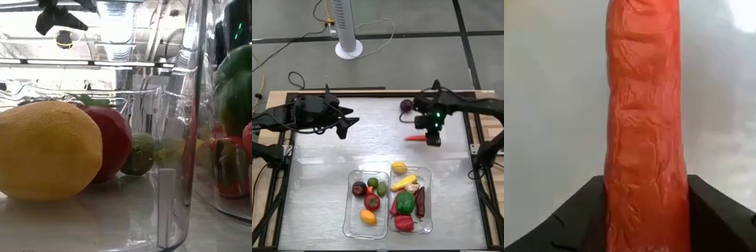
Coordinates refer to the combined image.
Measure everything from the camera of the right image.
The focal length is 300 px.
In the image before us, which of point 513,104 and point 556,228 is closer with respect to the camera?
point 556,228

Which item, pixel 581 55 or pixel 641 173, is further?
pixel 581 55

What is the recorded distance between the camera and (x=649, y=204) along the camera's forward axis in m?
0.09

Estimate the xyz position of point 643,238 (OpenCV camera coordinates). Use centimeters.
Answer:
(0.4, 3.3, 8.6)

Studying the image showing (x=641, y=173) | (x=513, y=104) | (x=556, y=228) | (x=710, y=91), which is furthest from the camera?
(x=513, y=104)

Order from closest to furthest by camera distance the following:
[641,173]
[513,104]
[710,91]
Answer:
[641,173] → [710,91] → [513,104]

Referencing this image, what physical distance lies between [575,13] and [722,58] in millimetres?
95

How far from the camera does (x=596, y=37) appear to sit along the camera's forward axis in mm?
192

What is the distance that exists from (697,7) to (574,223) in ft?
0.50

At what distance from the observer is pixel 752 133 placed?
191 mm

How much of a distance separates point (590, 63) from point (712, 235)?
0.14m

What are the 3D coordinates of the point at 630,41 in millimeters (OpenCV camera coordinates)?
(0, -27, 97)

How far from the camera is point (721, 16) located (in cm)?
17.9

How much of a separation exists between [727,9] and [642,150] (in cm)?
12.5

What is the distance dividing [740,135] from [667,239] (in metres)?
0.12

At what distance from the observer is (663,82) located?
9.5 centimetres

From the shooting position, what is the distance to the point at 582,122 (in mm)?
206

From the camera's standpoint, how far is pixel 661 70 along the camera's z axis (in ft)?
0.31

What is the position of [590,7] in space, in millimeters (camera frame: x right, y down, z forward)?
(-24, -73, 188)

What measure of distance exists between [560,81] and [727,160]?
0.12m

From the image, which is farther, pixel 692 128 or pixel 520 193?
pixel 520 193

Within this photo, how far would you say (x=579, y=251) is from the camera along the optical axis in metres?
0.06

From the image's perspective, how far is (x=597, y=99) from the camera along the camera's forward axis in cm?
20.1
